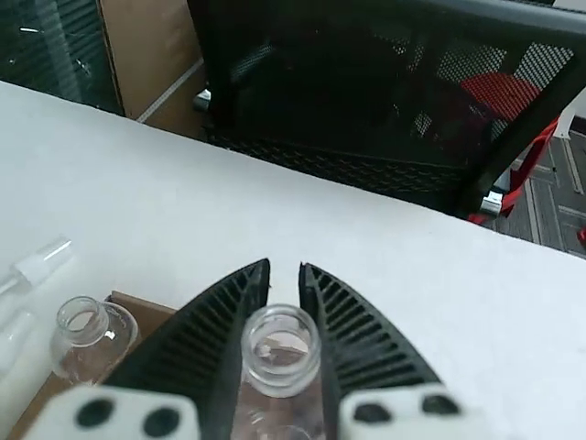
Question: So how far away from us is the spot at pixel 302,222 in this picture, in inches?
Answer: approximately 15.9 in

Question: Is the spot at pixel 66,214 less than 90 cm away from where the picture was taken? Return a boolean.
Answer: true

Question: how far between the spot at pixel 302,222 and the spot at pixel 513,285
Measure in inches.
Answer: approximately 7.7 in

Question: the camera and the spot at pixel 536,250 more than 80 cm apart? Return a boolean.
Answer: false

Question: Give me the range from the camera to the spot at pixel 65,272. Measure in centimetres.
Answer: approximately 35.4 cm

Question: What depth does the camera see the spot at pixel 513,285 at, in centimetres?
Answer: approximately 37.0 cm

